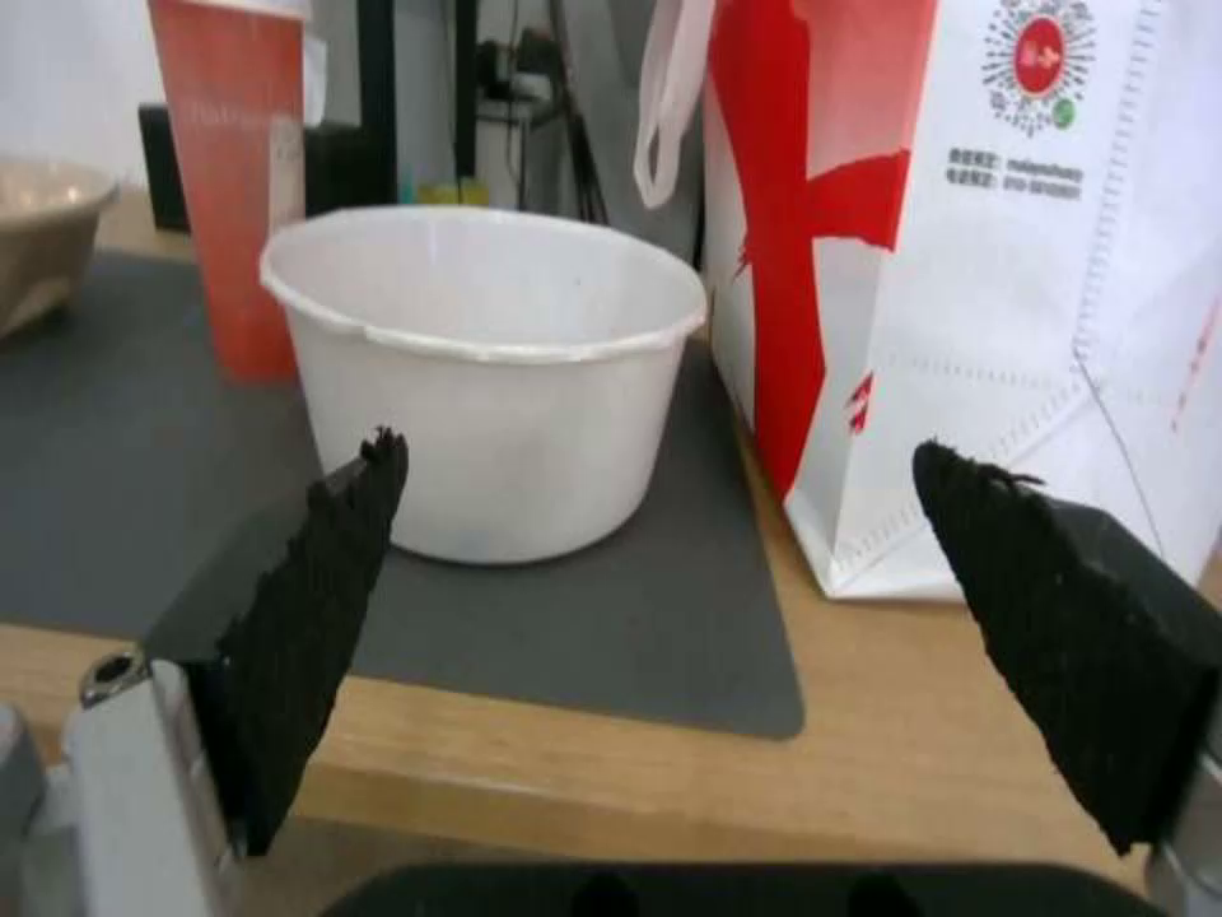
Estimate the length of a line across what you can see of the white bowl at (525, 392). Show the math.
Real size ≈ 16.9 cm
Edges: (299, 362), (668, 411)
Size in pixels = sqrt((668 - 299)^2 + (411 - 362)^2) = 372 px
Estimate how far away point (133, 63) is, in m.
0.743
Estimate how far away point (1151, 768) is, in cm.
7.4
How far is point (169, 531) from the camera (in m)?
0.297
